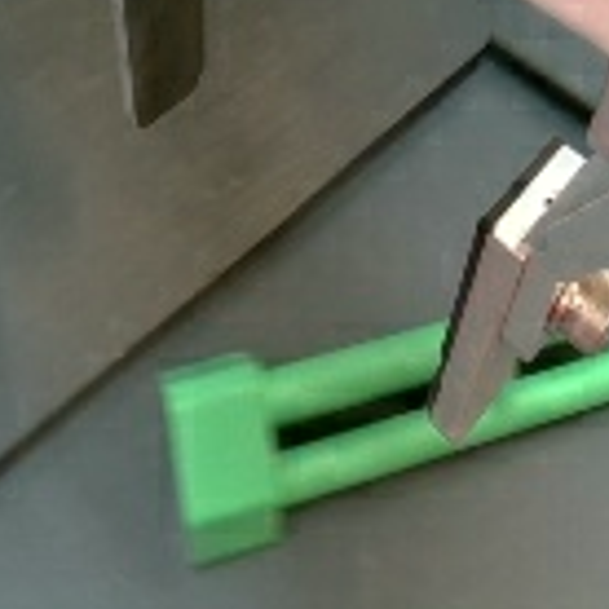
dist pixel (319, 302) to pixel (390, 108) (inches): 2.9
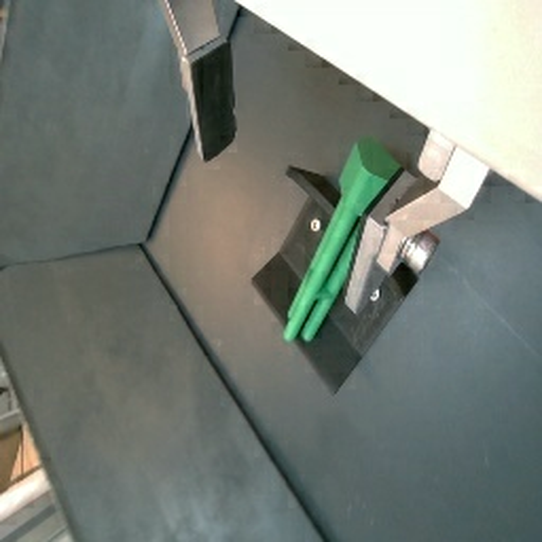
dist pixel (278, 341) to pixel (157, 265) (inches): 8.3
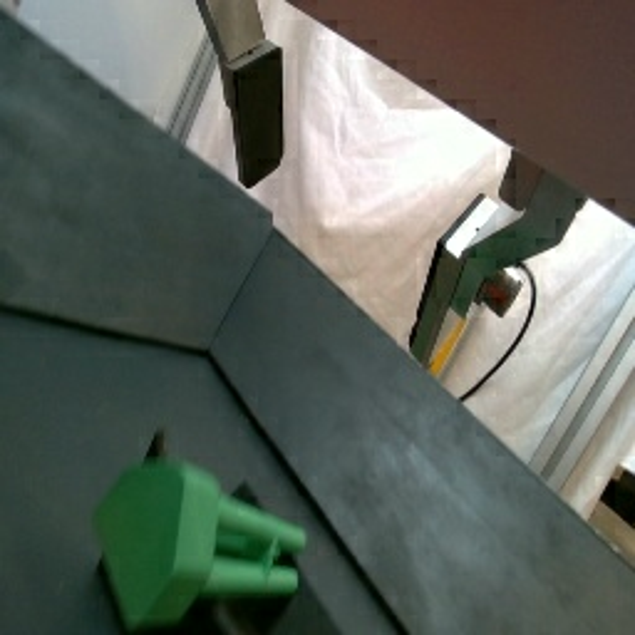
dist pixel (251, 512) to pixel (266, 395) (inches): 11.0
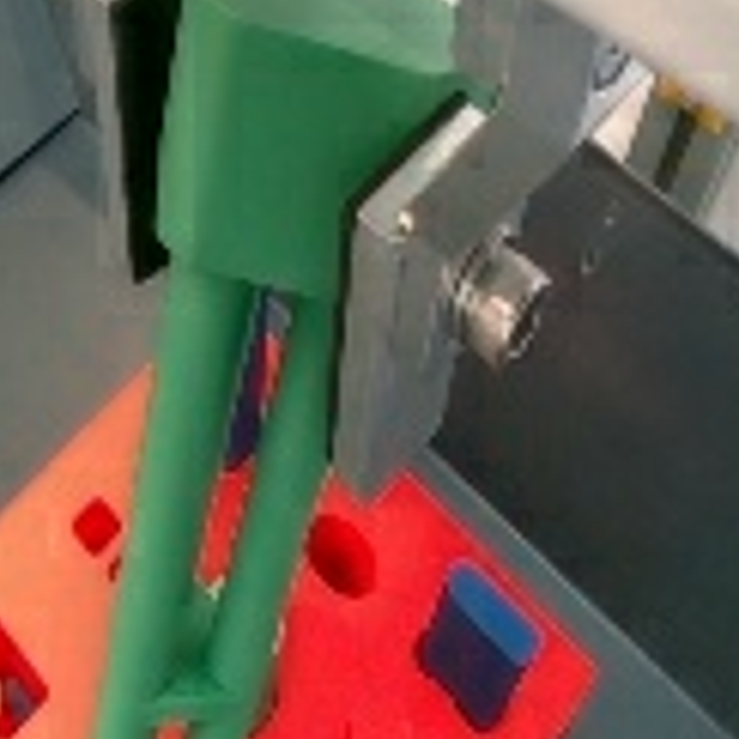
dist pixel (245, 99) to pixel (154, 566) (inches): 2.5
